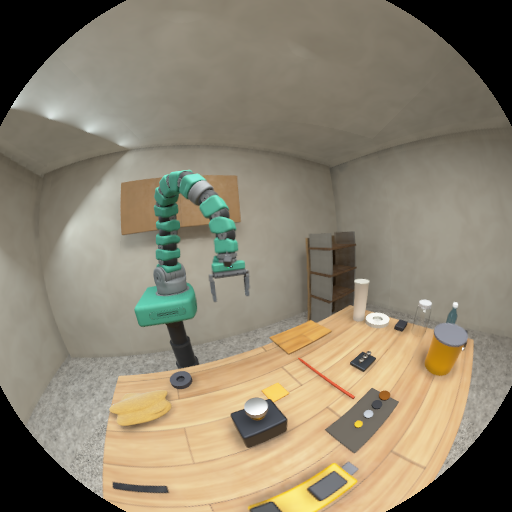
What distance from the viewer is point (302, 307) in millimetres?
2725

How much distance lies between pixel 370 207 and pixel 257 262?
2.08 metres

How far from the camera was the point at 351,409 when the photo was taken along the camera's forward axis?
33.0cm

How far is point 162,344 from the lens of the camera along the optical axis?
1791mm

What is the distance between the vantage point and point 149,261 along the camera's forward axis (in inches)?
67.24

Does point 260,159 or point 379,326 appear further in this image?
point 260,159

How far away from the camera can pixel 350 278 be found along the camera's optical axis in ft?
7.26

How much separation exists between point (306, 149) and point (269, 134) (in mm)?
738

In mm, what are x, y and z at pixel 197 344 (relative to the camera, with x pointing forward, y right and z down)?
(1998, -776, 1174)

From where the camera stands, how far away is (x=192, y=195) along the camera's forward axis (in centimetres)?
54.7

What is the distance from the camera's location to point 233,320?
2205 mm

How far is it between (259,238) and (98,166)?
2.38m

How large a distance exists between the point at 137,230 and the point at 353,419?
6.517 feet

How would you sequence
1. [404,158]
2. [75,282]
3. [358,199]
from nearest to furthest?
[75,282]
[404,158]
[358,199]

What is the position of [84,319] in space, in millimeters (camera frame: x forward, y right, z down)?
(1300, -2164, 801)

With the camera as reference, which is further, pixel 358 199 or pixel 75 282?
pixel 358 199

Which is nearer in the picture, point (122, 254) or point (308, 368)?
point (308, 368)

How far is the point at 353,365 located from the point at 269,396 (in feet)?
1.18

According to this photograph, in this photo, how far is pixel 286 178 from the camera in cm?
242.6

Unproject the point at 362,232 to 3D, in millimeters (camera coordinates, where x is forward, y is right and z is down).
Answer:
(2588, 1845, -407)

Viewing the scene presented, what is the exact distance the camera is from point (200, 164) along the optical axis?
6.137ft

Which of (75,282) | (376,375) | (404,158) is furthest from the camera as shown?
(404,158)

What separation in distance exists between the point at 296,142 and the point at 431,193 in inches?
80.63
